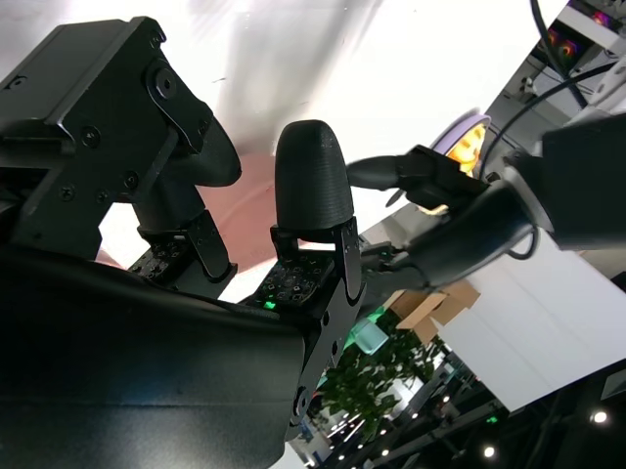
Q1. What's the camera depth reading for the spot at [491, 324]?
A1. I'd estimate 2.3 metres.

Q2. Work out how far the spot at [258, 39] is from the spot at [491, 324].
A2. 2.4 metres

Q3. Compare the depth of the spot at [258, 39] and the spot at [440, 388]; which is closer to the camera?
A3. The spot at [258, 39] is closest.

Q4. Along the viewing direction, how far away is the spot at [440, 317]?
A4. Maybe 2.3 metres.

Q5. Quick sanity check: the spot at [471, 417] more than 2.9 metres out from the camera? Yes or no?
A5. yes

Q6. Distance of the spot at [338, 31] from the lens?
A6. Somewhere near 0.3 metres.

